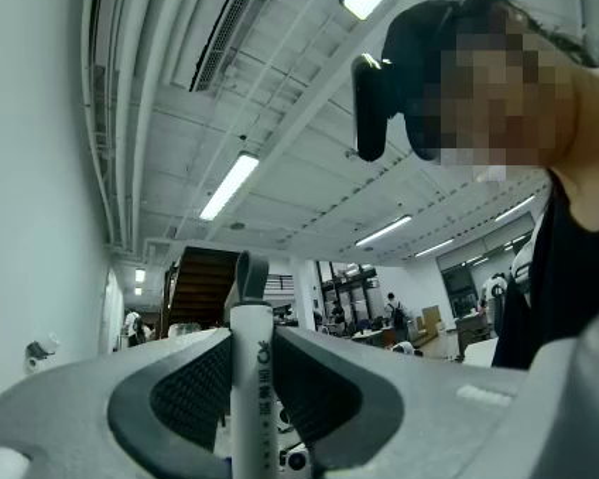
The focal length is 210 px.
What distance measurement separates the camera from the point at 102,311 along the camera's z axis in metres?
2.703

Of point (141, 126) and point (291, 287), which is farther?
point (291, 287)

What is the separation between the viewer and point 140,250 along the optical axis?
3.374m

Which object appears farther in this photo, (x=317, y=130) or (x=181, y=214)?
(x=181, y=214)

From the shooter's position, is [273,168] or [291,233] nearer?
[273,168]

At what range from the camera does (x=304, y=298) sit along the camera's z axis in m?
4.126

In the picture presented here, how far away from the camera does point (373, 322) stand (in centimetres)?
579.2

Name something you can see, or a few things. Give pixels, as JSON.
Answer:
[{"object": "toilet brush", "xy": [256, 418]}]

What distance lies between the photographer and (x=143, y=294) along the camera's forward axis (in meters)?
4.003

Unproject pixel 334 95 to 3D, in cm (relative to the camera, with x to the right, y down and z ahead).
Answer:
(34.9, -125.2, 167.4)

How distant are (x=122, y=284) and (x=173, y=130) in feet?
12.756

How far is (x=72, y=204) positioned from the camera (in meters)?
1.151

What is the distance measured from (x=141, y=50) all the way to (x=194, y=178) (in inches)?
62.00

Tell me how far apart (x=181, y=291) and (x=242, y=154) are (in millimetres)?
3691

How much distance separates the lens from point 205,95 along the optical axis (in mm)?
1385

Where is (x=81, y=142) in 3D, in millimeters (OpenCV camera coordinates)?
(-1692, -770, 1044)

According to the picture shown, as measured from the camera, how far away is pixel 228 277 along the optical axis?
14.934ft

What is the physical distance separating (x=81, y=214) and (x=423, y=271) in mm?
7322
